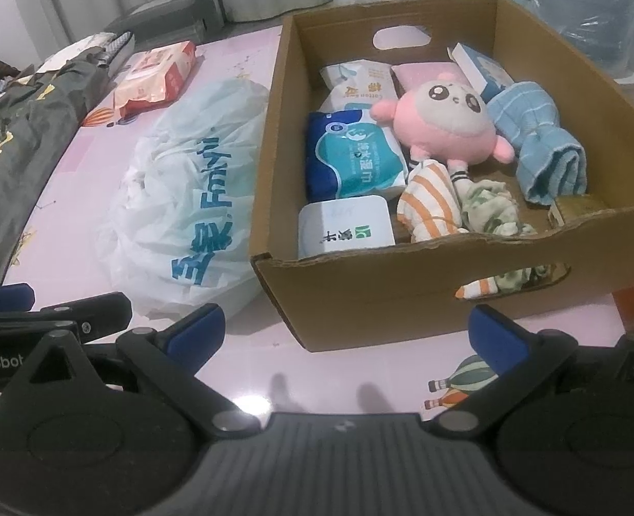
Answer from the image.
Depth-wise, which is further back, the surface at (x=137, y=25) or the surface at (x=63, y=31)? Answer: The surface at (x=63, y=31), it's more distant.
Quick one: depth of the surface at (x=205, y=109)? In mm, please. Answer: I'd estimate 310 mm.
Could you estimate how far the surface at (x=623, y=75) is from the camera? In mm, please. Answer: Approximately 600 mm.
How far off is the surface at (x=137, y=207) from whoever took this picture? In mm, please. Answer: It's 272 mm away.
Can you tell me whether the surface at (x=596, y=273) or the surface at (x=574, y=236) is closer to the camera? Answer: Closer: the surface at (x=574, y=236)
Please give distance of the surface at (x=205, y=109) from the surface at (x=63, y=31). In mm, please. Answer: That's roughly 3023 mm.
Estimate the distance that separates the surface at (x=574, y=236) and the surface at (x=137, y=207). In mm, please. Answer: Approximately 296 mm.
